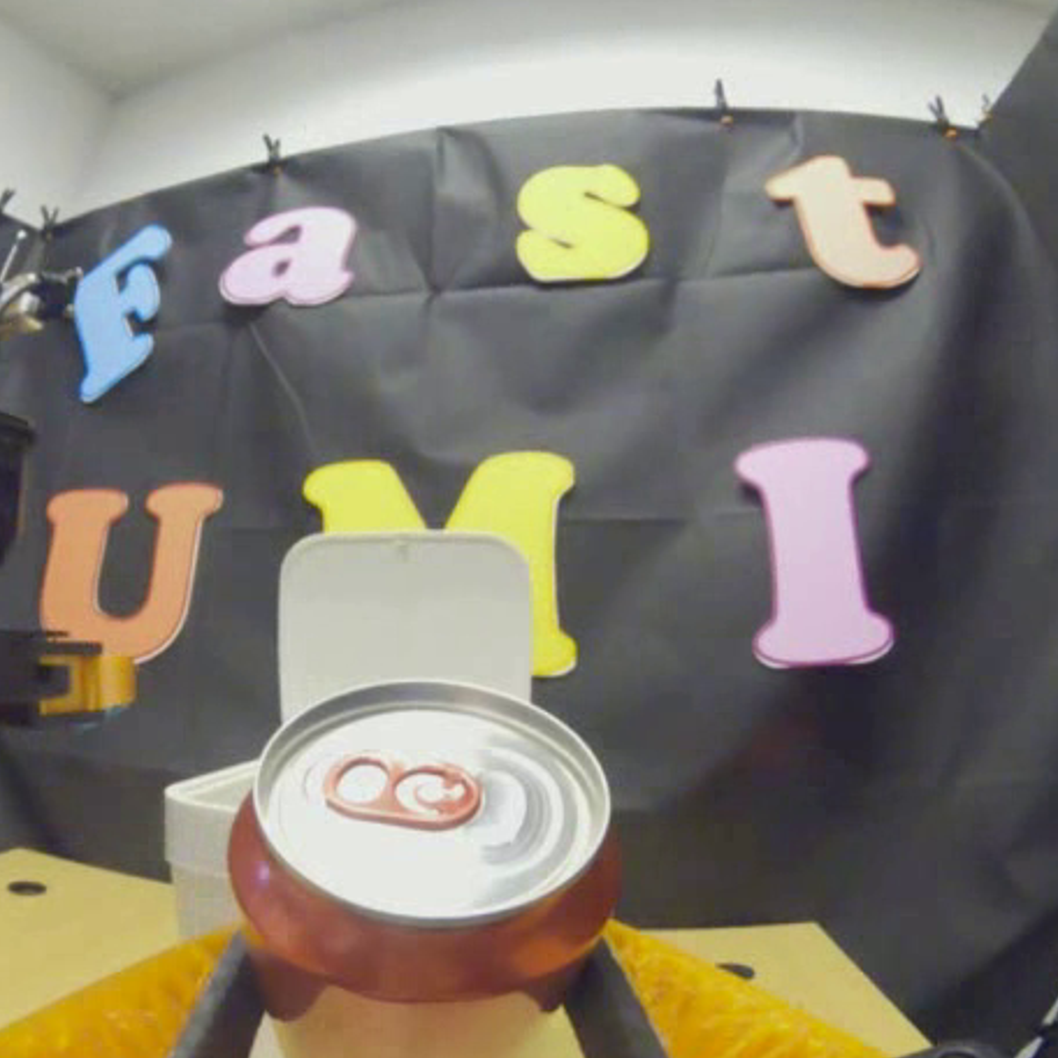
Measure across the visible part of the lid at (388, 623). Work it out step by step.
True span ≈ 18.9 cm
Endpoints: (279, 627), (529, 619)
Apparent span = √((529 - 279)² + (627 - 619)²) = 250 px
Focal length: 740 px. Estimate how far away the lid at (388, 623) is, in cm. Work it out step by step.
Distance = focal length · true span / apparent span = 740 · 18.9 / 250 = 55.9 cm
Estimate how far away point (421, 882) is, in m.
0.095
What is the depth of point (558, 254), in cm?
93.7
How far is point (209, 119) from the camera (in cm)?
154.7
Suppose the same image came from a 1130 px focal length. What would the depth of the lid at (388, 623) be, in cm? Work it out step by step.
Distance = focal length · true span / apparent span = 1130 · 18.9 / 250 = 85.4 cm
